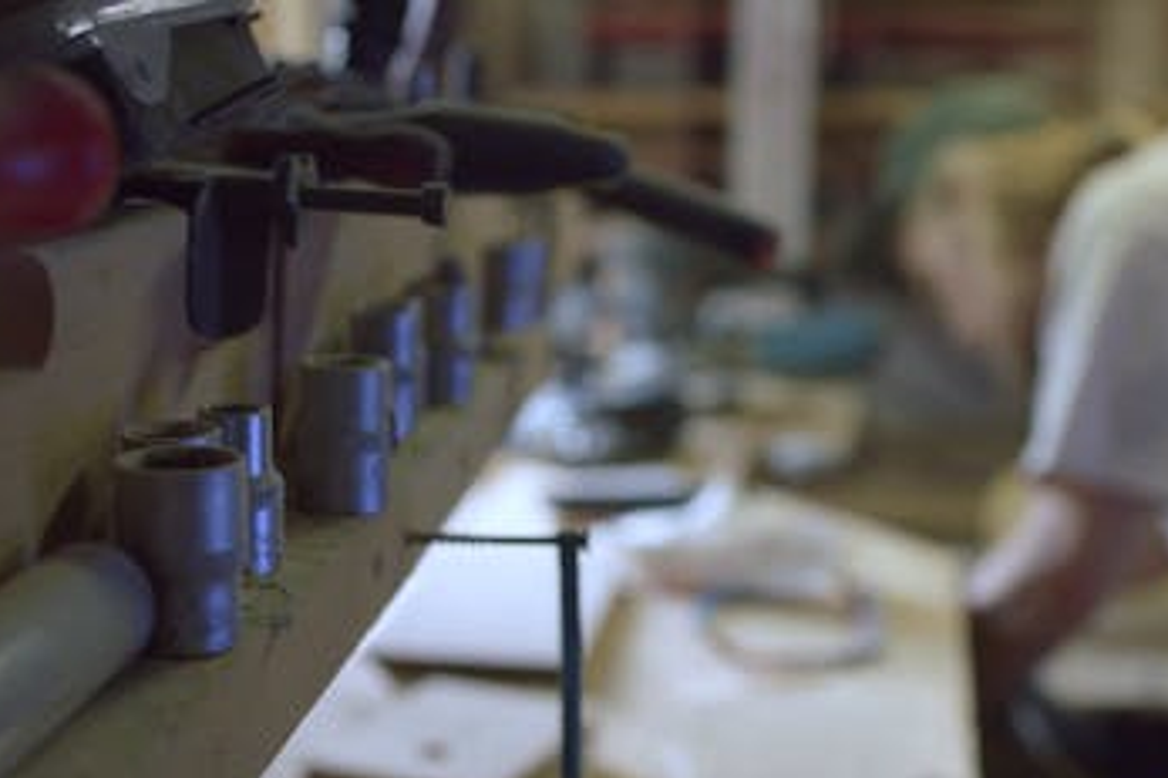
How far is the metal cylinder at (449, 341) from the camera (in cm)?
106.1
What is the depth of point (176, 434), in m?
0.690
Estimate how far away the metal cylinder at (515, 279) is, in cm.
129.4
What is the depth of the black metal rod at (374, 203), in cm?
72.5
